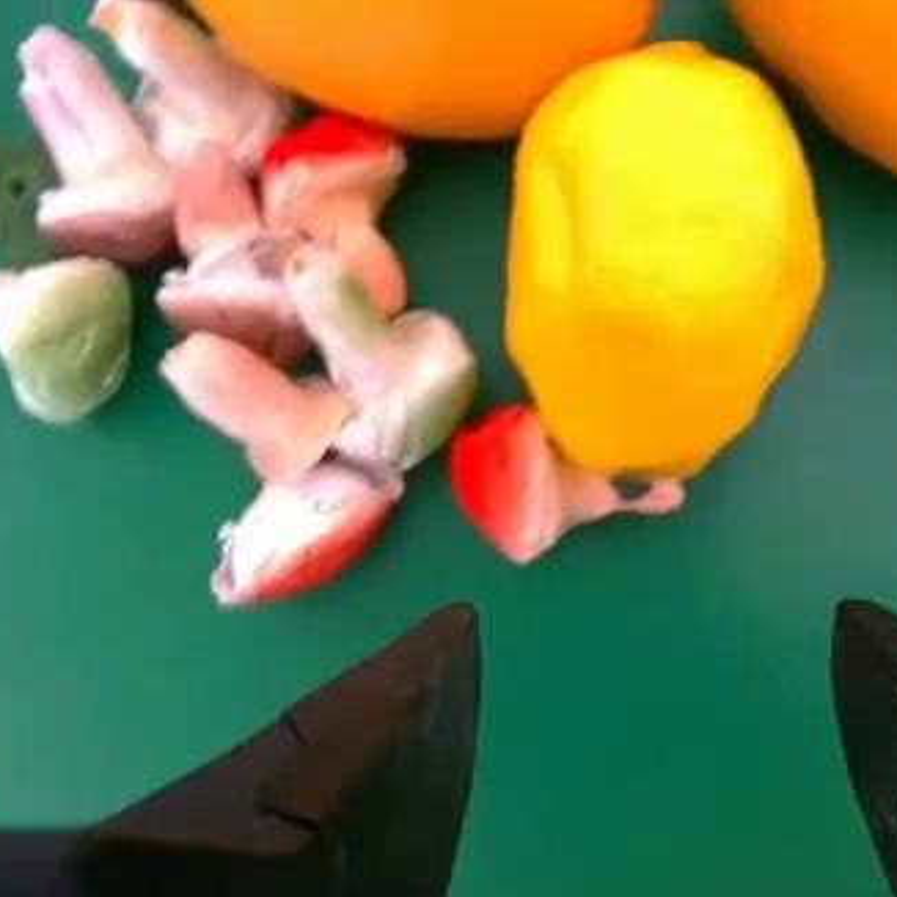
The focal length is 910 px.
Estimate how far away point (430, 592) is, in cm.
17.3
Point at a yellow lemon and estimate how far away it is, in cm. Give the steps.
Position in the image: (667, 227)
Edge pixels: (509, 252), (822, 266)
Span in the image = sqrt((822 - 509)^2 + (266 - 252)^2) = 313 px
Physical span ≈ 4.8 cm
Distance from the camera = focal length * physical span / span in the image = 910 * 4.8 / 313 = 14.0 cm
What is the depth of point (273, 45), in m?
0.148
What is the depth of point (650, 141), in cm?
13.2
